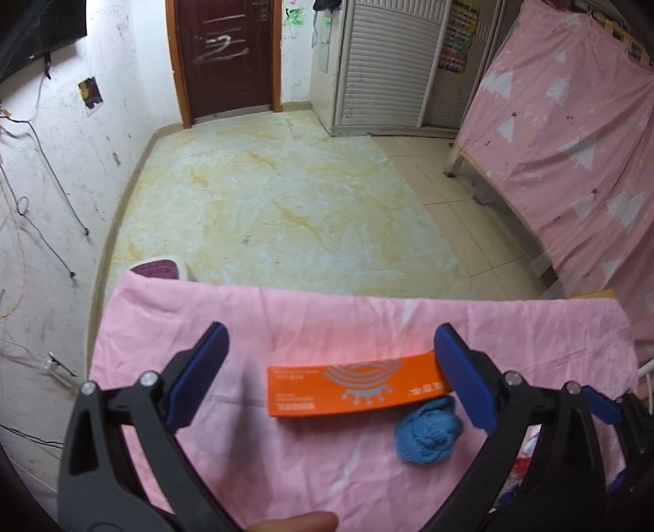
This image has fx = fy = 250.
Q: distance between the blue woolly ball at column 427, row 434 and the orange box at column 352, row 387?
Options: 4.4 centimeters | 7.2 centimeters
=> 4.4 centimeters
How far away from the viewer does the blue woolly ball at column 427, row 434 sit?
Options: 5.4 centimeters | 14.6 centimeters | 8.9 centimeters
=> 8.9 centimeters
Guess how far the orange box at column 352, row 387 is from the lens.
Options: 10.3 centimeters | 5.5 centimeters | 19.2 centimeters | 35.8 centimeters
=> 10.3 centimeters
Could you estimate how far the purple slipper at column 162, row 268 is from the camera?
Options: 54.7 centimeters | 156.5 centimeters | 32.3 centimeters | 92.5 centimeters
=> 92.5 centimeters
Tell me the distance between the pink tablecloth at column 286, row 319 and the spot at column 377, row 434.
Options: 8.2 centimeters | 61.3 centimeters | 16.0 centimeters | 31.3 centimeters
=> 8.2 centimeters
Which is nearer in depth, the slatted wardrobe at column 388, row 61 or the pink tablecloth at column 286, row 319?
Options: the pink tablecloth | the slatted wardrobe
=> the pink tablecloth
